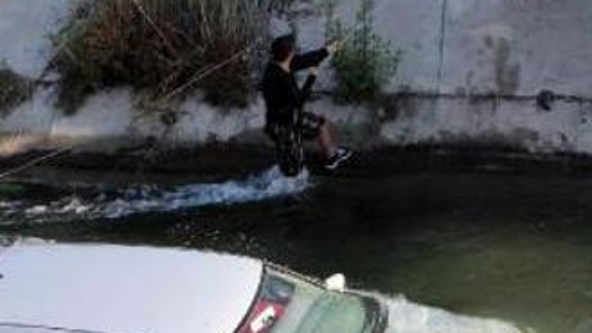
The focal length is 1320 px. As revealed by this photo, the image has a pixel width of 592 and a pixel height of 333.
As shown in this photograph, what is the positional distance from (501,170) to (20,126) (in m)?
5.48

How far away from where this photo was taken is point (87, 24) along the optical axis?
15125 millimetres

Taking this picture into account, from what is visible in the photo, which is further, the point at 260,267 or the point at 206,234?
the point at 206,234

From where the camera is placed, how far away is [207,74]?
14621mm

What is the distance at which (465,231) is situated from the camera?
1199 centimetres

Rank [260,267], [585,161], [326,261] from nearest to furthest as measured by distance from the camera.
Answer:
[260,267], [326,261], [585,161]

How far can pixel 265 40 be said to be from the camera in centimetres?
1508

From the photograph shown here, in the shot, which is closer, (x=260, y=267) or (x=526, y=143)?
(x=260, y=267)

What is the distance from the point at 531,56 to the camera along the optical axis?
14627 mm

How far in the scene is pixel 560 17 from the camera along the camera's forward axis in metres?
15.0

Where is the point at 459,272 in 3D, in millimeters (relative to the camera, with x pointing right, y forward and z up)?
(1359, 10946, -880)

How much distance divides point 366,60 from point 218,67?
1.64 meters

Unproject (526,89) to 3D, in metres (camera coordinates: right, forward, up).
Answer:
(2.51, 14.32, 0.84)

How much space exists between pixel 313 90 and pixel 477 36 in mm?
1983

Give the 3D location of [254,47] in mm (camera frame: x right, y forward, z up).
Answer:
(-466, 14806, 1339)

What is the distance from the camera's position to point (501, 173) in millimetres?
13656

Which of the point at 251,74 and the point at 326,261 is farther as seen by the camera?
the point at 251,74

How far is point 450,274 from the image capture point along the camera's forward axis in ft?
35.8

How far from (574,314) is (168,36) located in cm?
654

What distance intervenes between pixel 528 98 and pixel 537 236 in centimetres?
284

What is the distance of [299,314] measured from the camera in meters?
7.53

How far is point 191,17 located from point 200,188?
86.7 inches

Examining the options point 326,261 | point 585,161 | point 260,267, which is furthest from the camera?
point 585,161
